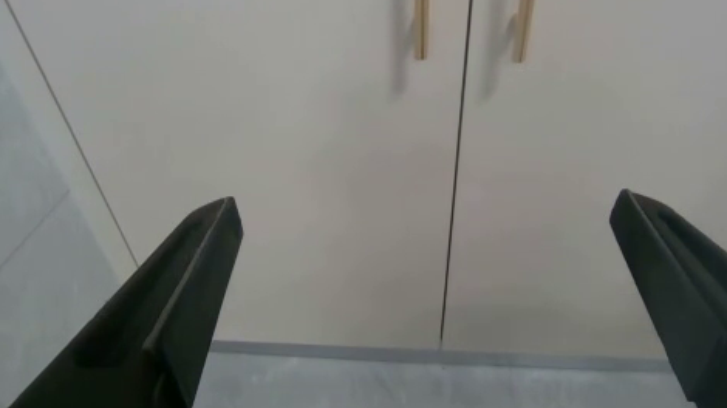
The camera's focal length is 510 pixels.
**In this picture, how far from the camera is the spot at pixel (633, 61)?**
384 millimeters

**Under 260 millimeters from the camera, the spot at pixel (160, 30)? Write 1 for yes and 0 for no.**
0

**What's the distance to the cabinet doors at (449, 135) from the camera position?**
447 millimeters

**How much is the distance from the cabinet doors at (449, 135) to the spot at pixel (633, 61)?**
156 millimeters

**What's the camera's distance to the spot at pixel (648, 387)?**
689 millimeters

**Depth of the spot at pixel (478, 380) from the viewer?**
712 millimeters

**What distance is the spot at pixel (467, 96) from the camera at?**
421 millimeters

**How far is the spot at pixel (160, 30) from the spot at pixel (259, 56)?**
81 millimeters

